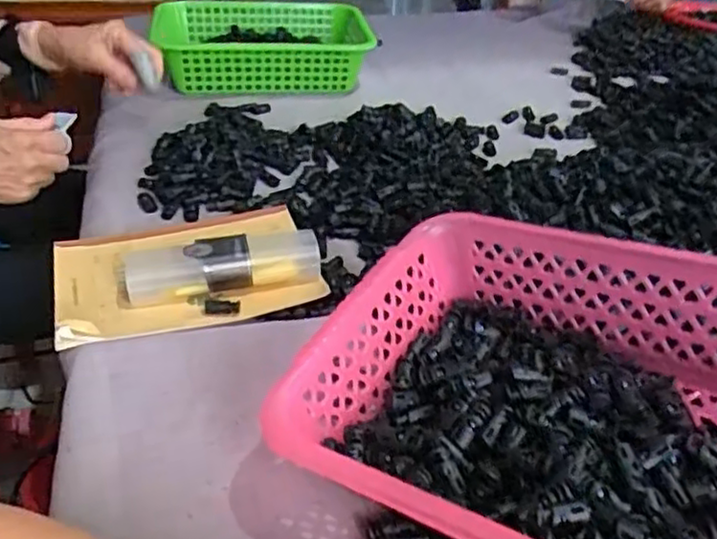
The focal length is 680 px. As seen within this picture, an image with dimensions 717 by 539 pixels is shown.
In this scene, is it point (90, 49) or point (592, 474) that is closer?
point (592, 474)

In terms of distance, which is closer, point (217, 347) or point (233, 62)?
point (217, 347)

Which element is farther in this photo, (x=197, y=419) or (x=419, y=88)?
(x=419, y=88)

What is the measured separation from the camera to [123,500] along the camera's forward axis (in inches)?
15.82

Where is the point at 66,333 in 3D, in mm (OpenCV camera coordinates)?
(-216, 47, 515)

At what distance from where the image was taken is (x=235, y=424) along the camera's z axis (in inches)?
17.77

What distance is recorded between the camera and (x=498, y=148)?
2.818ft

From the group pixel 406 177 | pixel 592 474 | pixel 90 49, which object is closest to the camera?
pixel 592 474

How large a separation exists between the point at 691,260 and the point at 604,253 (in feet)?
0.171

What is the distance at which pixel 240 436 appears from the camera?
1.456 ft

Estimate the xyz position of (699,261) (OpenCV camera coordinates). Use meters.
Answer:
(0.198, -0.004, 0.391)

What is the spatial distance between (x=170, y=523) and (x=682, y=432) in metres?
0.286

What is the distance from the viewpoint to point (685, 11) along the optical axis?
1342mm

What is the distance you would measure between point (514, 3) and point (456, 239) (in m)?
1.147

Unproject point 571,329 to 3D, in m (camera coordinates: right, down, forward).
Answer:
(0.145, 0.041, 0.461)

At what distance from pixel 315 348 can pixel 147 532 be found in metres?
0.137

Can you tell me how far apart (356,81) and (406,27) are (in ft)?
1.101

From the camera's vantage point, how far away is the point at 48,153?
727mm

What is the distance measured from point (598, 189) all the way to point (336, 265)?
0.243 m

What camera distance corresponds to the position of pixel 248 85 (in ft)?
3.082

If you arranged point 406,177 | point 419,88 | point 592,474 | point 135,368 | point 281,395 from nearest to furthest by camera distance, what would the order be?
point 592,474
point 281,395
point 135,368
point 406,177
point 419,88

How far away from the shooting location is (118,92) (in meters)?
0.842

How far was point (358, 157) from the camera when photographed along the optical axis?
30.38 inches
